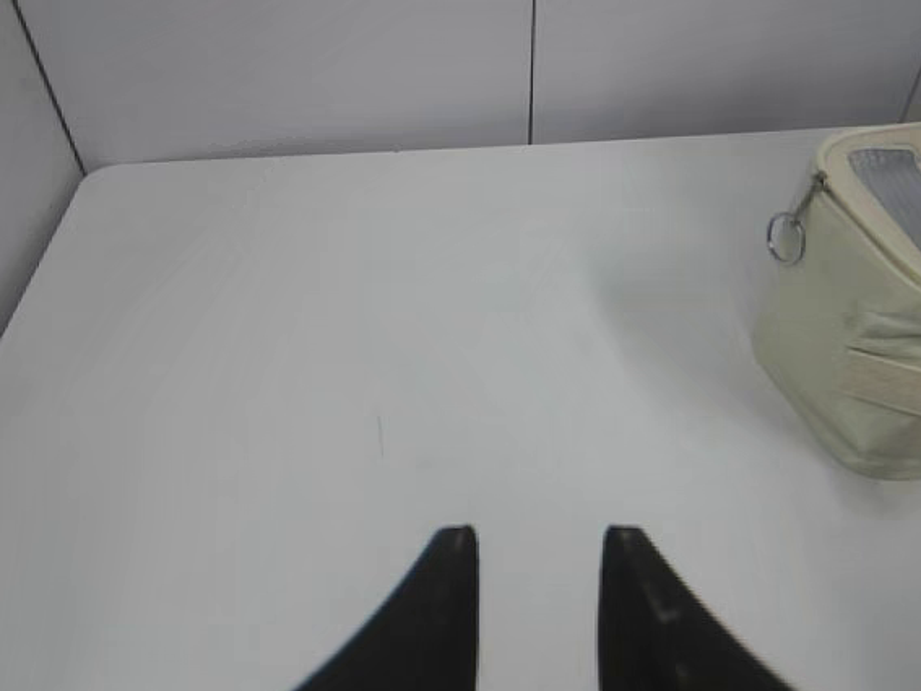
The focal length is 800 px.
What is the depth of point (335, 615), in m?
0.375
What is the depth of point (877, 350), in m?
0.386
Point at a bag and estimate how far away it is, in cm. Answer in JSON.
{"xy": [908, 325], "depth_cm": 36.6}
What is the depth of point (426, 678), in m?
0.078
